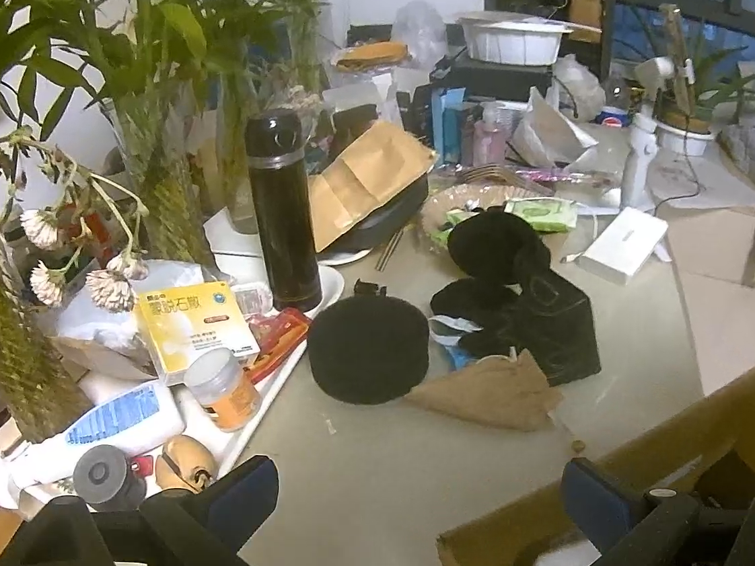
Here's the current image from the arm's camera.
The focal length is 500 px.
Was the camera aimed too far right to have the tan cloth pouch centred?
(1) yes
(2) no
(2)
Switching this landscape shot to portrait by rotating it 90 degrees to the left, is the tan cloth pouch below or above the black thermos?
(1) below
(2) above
(2)
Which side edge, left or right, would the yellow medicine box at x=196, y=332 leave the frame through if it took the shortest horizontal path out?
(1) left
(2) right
(1)
